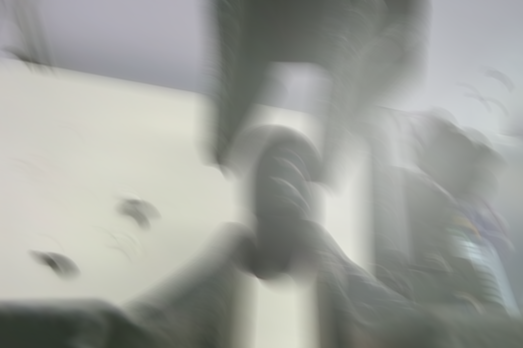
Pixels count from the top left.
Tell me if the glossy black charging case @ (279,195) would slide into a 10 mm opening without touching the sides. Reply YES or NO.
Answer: NO.
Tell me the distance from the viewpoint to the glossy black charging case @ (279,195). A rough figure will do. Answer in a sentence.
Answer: The glossy black charging case @ (279,195) sits 119 mm from the camera.
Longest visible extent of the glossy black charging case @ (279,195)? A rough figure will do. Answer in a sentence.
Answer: The actual length of the glossy black charging case @ (279,195) is close to 51 mm.
